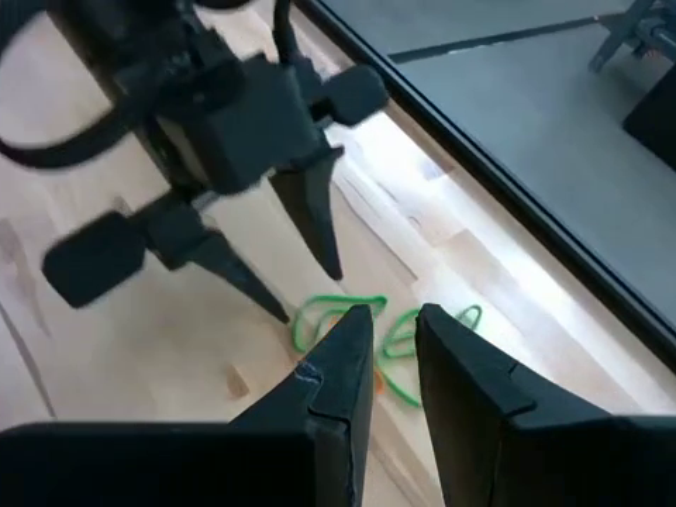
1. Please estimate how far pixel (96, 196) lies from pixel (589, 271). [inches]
14.9
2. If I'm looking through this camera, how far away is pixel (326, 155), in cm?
23.7
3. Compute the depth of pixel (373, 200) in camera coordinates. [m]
0.371
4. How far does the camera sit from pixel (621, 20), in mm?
2471
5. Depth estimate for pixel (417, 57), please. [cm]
217.4
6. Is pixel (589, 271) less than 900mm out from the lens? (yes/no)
Yes
